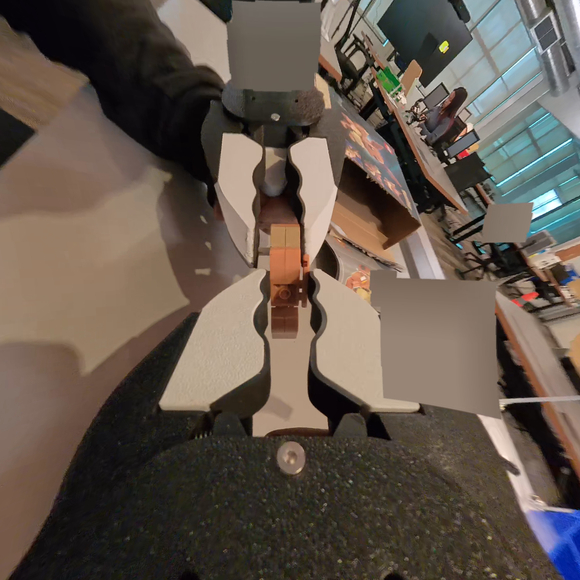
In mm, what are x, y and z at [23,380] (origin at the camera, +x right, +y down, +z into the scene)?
(-151, 51, 138)

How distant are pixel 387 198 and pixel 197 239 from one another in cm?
47.4

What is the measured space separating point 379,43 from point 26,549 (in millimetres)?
6329

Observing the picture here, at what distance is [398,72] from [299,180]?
587.9 cm

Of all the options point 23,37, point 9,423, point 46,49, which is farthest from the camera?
point 23,37

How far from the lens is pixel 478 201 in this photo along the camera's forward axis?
474.9 centimetres

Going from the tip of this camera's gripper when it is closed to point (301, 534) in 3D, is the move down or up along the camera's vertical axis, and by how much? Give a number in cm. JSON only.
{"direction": "down", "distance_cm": 5.0}

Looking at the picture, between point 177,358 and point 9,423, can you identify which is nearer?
point 177,358

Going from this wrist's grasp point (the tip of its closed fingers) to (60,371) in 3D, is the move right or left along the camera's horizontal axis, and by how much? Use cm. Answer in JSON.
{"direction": "left", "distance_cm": 13.9}

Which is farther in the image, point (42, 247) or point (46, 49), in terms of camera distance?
point (46, 49)

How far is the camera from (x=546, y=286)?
4.339 meters

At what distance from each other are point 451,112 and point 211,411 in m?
4.131

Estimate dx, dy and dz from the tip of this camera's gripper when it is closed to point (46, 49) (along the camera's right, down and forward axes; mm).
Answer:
(-236, -223, 92)

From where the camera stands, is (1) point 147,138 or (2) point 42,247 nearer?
(2) point 42,247

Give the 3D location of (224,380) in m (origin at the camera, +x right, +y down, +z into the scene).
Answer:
(-0.018, 0.026, 0.069)

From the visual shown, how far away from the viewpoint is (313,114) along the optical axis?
16.9cm

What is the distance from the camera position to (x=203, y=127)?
6.31 inches

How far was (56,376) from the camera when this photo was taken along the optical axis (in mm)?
146

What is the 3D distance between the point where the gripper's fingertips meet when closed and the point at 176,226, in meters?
0.156

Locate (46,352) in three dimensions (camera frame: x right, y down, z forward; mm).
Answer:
(-148, 38, 148)

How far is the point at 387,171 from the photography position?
493mm

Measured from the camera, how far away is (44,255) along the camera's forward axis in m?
0.168

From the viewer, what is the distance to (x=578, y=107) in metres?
4.702

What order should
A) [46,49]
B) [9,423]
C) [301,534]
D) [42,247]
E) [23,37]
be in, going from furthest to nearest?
1. [23,37]
2. [46,49]
3. [42,247]
4. [9,423]
5. [301,534]

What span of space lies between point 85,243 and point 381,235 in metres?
0.487

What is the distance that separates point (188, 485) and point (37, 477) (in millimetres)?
150

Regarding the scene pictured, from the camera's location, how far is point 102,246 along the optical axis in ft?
0.632
